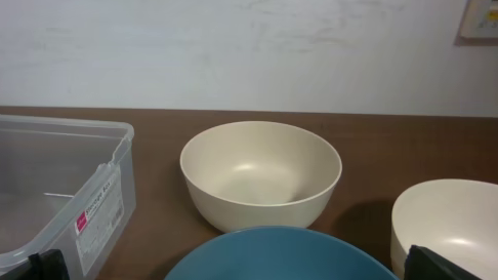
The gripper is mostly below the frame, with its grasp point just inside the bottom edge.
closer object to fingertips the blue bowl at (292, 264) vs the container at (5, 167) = The blue bowl
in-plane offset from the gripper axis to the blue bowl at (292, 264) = 2.0 inches to the right and 4.8 inches down
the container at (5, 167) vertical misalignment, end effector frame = 4.5 inches down
